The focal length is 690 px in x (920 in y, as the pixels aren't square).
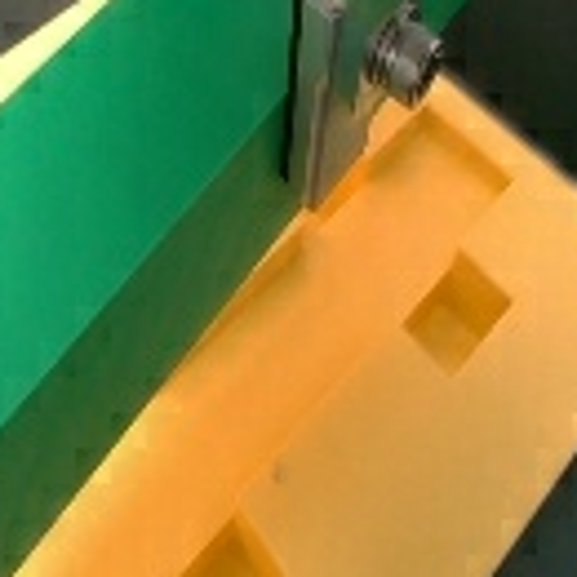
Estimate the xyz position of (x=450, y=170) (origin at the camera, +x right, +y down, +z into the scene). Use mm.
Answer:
(61, -34, 272)

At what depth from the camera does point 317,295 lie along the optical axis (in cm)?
24.4

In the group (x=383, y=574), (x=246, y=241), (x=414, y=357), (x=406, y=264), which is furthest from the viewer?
(x=406, y=264)

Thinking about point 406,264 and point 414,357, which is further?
point 406,264

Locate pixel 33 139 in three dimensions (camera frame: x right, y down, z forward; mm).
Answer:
(-42, -19, 110)

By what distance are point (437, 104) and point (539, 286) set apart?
68 millimetres

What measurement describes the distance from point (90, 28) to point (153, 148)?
0.97 inches

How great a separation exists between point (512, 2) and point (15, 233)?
27.1 cm

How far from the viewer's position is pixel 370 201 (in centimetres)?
26.3

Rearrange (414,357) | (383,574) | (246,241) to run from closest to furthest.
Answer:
(246,241) → (383,574) → (414,357)

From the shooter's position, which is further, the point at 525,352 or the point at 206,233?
the point at 525,352

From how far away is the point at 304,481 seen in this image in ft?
0.668

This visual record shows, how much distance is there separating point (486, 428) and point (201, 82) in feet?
0.441

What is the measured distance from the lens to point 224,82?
11.8 centimetres

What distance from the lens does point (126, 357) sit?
0.366 ft

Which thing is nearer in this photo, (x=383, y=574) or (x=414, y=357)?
(x=383, y=574)

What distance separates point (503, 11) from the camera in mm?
322

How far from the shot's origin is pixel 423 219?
0.261m

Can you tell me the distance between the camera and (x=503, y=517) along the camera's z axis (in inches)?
8.01

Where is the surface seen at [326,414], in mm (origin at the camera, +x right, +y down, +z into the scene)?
(11, 28, 213)

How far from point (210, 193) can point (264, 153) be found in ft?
0.045

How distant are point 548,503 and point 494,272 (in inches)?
2.82

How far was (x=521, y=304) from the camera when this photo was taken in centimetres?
23.5
